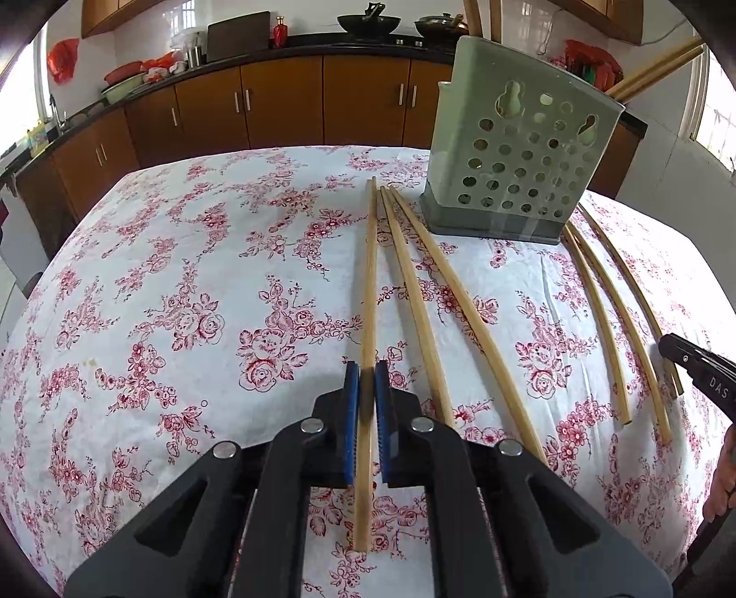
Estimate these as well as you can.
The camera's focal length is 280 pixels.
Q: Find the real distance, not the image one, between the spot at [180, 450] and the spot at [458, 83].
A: 24.3 cm
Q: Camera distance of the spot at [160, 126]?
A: 100.0 cm
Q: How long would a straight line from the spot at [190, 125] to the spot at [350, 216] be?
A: 147.6 cm
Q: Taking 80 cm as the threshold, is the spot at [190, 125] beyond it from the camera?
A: Yes
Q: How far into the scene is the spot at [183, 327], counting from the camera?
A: 14.0 cm
